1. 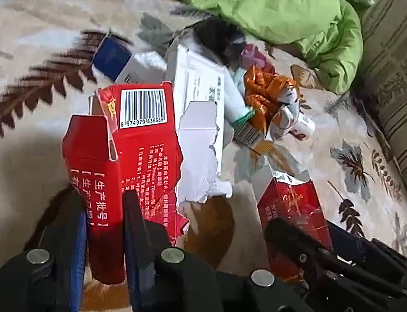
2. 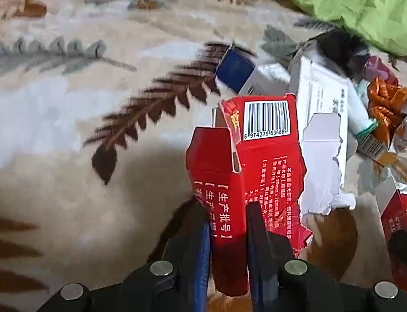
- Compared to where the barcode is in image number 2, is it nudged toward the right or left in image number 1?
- left
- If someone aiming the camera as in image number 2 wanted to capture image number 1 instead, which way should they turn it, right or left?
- right
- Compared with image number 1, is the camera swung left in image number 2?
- yes
